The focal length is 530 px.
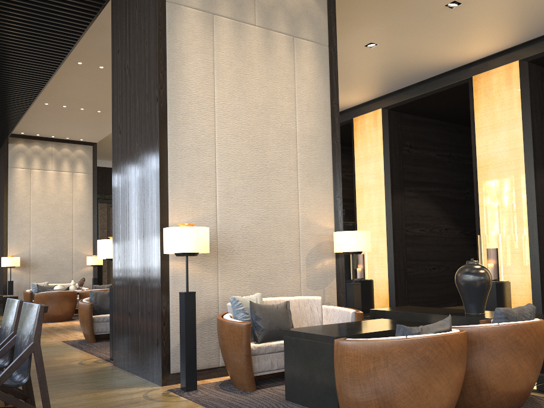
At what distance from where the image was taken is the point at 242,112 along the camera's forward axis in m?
5.15

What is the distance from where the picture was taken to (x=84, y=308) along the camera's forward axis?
704 centimetres

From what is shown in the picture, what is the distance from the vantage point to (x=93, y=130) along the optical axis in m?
12.1

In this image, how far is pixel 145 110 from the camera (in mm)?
4869

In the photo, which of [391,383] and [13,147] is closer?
[391,383]

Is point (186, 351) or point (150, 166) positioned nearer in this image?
point (186, 351)

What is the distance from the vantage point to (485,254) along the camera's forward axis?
27.1 ft

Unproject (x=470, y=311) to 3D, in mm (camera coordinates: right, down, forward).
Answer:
(1750, 948, 4633)

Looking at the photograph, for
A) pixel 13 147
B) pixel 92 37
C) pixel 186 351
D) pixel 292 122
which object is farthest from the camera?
pixel 13 147

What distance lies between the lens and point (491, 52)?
884 cm

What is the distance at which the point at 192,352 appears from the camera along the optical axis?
419 cm

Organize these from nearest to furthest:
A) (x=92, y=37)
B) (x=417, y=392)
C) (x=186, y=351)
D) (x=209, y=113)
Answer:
1. (x=417, y=392)
2. (x=186, y=351)
3. (x=209, y=113)
4. (x=92, y=37)

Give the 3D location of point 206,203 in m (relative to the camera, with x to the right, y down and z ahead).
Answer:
(-0.60, 0.00, 4.81)

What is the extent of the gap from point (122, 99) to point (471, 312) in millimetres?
3922

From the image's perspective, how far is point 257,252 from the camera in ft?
16.6

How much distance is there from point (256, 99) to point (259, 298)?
6.47 ft

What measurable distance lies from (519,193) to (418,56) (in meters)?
2.77

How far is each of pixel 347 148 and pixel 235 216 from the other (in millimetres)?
9706

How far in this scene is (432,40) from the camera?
828 cm

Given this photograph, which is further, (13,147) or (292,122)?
(13,147)

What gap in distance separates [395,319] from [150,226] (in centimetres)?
250

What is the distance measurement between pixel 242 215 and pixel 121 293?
1477mm

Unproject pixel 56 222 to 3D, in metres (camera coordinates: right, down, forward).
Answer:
(-5.15, 0.44, 12.51)
